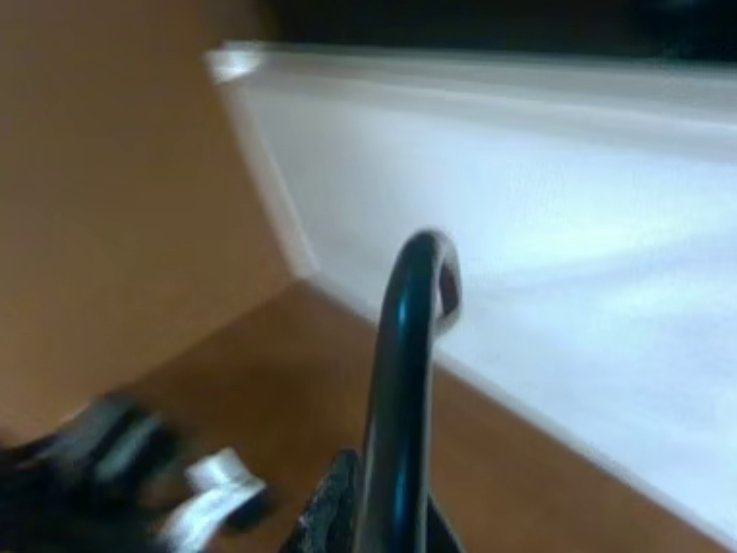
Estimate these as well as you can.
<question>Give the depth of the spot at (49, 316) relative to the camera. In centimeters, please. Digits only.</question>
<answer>86.5</answer>
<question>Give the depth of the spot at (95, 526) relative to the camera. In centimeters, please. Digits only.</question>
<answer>41.9</answer>
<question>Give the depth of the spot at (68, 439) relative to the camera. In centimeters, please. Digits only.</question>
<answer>44.3</answer>
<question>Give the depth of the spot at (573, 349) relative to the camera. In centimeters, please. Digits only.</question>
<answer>58.2</answer>
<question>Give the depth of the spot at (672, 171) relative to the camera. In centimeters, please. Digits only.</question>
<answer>39.1</answer>
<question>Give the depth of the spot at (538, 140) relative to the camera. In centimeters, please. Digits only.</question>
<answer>47.6</answer>
